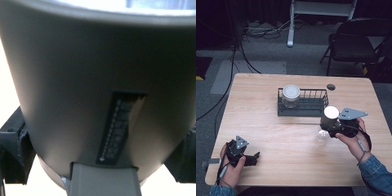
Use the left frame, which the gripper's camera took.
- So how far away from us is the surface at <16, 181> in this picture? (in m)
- 0.070 metres.
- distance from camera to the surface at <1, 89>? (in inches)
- 11.2 inches.
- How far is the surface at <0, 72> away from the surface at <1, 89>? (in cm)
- 4.7 centimetres.
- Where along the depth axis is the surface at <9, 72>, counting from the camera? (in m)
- 0.312 metres.
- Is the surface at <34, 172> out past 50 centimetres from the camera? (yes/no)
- No.
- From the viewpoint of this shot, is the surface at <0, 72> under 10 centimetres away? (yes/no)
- No.
